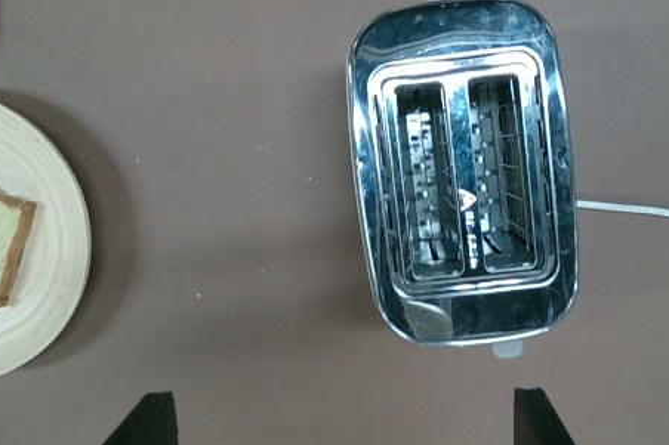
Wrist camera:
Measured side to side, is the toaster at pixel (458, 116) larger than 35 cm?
No.
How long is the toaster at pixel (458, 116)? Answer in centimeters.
The object referred to as the toaster at pixel (458, 116) is roughly 24.9 cm long.
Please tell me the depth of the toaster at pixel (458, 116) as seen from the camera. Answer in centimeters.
Measured from the camera, the toaster at pixel (458, 116) is 41.2 cm away.
